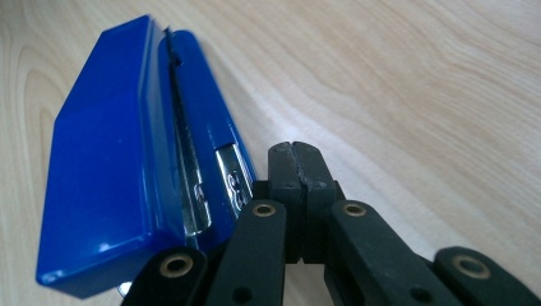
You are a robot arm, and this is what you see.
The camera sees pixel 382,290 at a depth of 47 millimeters.
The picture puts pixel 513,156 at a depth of 104 millimeters.
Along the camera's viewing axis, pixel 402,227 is 99 millimeters out.
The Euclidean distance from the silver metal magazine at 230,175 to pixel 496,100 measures 115 millimeters.
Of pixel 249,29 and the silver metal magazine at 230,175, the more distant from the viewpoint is pixel 249,29.
